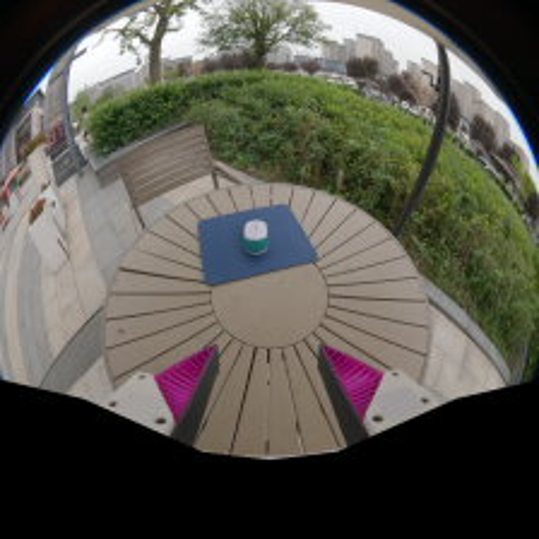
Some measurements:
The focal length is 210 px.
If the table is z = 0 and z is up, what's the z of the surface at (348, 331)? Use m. 0.000m
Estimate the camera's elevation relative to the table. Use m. 0.374m
